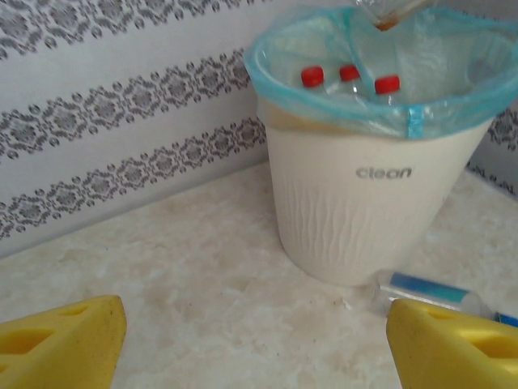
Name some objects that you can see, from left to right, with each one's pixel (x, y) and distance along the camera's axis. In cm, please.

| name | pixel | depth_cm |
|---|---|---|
| clear plastic bottle | [312, 78] | 43.2 |
| white trash bin | [350, 207] | 34.0 |
| clear plastic bottle | [350, 82] | 45.6 |
| clear plastic bottle | [388, 87] | 40.2 |
| clear plastic bottle | [388, 286] | 41.5 |
| blue plastic bag | [457, 71] | 38.1 |

